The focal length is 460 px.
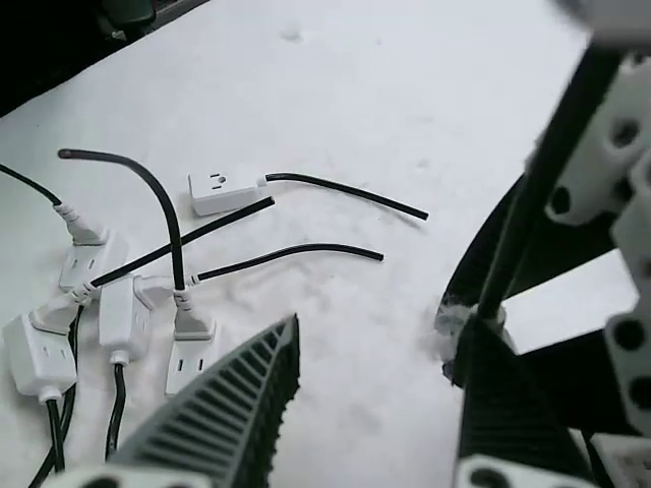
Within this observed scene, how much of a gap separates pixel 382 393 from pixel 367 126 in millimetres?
194

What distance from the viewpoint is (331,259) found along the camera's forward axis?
29.8 centimetres

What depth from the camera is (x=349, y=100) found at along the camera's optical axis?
0.36 m

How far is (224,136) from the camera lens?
1.150 ft

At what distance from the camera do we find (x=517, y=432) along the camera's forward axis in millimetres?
84

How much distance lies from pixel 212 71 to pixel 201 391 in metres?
0.34

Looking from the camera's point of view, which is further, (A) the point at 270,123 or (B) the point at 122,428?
(A) the point at 270,123

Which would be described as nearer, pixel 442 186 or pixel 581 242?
pixel 581 242

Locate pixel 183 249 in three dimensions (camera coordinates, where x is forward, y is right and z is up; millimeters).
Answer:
(306, -87, -8)

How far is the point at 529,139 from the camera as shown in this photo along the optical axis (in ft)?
1.10

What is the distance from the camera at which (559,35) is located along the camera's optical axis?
385 mm

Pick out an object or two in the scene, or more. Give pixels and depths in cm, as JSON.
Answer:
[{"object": "white outlet", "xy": [224, 188], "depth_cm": 32.5}]

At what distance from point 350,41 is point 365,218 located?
174 millimetres

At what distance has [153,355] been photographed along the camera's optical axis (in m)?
0.28

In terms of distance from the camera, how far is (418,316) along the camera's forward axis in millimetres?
278

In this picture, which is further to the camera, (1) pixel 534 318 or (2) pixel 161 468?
(1) pixel 534 318

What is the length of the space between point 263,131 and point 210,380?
0.907 ft

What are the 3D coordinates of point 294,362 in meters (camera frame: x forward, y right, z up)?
(0.119, -0.005, -0.032)
